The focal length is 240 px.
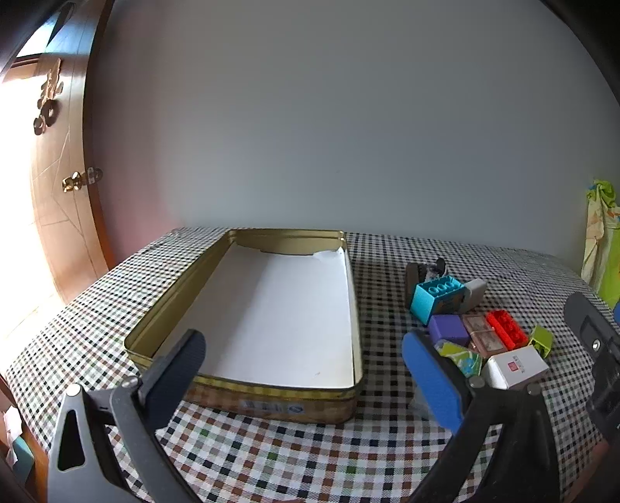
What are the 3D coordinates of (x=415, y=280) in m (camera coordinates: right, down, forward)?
(0.150, 0.024, 0.293)

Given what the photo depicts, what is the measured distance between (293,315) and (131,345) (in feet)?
0.578

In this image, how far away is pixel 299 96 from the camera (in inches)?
16.76

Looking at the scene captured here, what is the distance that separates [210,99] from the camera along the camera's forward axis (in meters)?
0.455

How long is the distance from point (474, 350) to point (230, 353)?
0.824ft

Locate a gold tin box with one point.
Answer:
(351, 294)

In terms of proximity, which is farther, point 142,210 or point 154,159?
point 142,210

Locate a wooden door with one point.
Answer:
(58, 194)

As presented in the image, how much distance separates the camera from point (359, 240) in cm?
48.4

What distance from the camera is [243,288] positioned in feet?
1.024

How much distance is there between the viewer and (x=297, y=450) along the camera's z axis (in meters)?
0.131

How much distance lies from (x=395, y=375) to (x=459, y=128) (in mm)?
514

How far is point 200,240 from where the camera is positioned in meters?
0.504

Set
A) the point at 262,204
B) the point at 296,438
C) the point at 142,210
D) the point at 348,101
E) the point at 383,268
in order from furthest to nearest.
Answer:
the point at 142,210
the point at 262,204
the point at 348,101
the point at 383,268
the point at 296,438

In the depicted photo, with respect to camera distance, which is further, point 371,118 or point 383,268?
point 371,118

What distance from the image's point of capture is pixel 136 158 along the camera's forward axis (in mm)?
562

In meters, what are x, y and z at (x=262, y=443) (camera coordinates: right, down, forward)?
(-0.031, 0.133, 0.135)

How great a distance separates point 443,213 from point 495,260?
165 millimetres

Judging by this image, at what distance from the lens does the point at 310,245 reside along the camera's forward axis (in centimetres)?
40.0
